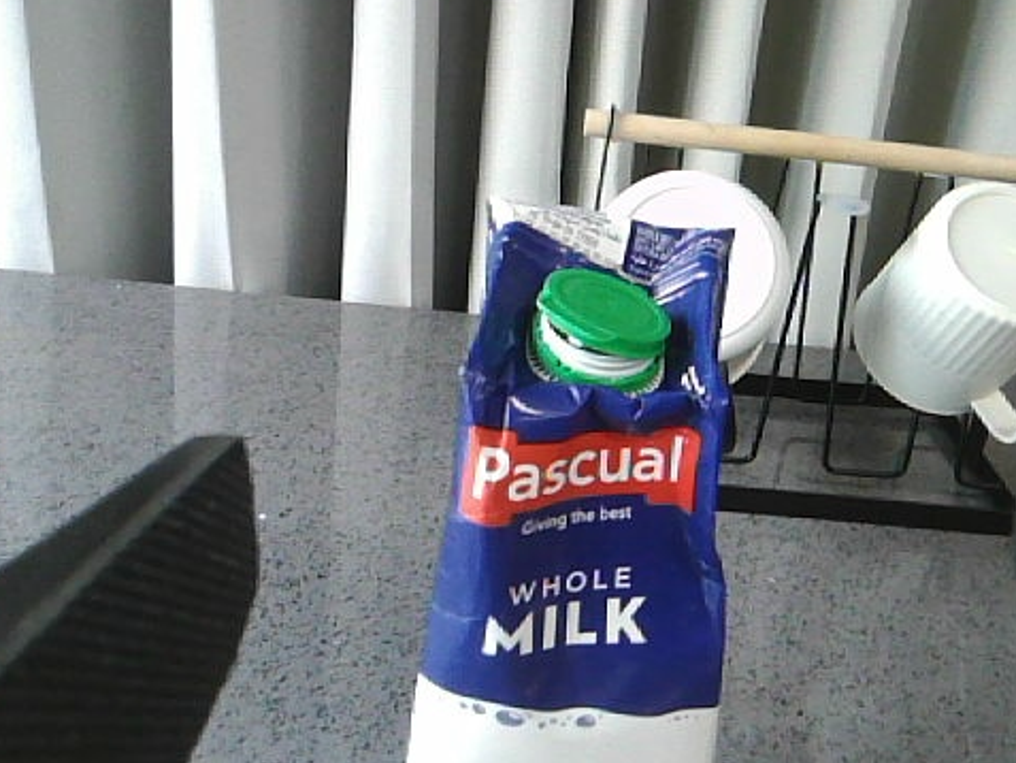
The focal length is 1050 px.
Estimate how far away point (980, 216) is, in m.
0.47
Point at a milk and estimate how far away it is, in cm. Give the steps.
Location: (593, 553)
Edge pixels: (455, 492), (715, 520)
Size in the image = √((715 - 455)² + (520 - 492)²) = 262 px
True size ≈ 5.7 cm
Distance from the camera = focal length × true size / size in the image = 1050 × 5.7 / 262 = 22.8 cm
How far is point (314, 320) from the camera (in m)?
0.65
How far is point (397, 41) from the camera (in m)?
0.63
